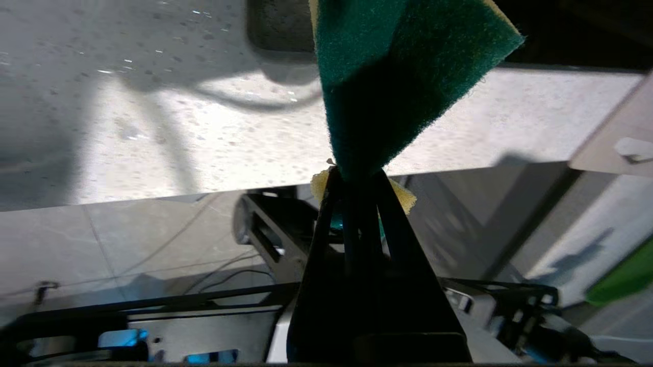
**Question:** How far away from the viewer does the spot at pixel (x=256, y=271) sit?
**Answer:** 164.4 cm

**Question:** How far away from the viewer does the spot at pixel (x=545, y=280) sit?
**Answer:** 61.8 cm

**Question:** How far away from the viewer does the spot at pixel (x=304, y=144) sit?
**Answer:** 24.2 cm

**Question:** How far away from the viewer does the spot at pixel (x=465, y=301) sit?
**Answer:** 48.1 cm

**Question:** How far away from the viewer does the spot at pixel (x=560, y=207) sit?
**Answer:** 52.3 cm

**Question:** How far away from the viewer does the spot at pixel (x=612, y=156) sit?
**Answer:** 40.4 cm

